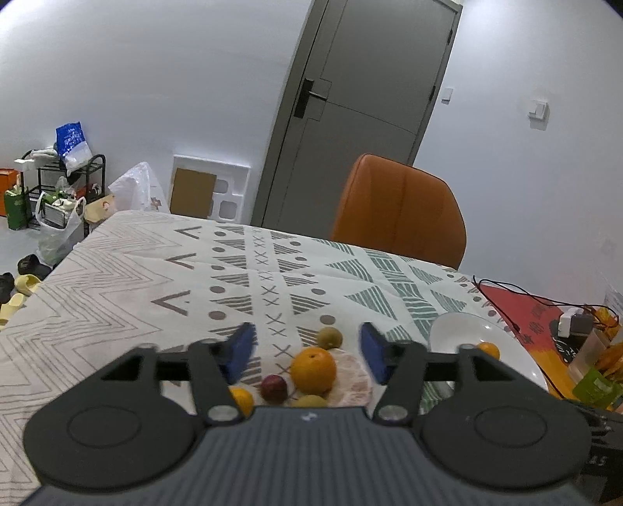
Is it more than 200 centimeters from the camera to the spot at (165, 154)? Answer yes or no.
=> No
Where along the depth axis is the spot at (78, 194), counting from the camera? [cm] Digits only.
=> 126.9
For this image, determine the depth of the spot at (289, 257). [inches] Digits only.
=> 17.4
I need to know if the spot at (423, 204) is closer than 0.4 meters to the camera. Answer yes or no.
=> No
